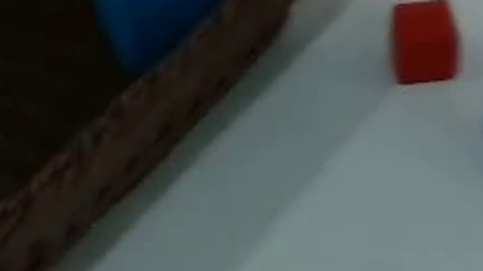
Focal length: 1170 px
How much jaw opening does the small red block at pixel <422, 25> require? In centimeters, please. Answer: Approximately 3.2 cm.
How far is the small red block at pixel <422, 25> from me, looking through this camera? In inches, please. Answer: Approximately 22.6 in.
